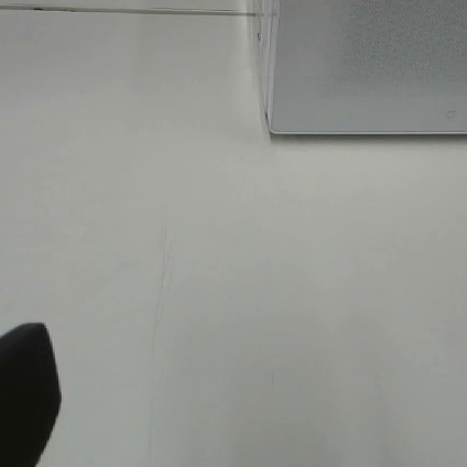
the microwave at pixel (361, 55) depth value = 0.468 m
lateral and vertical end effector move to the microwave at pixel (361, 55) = right: 0.078 m, up: 0.038 m
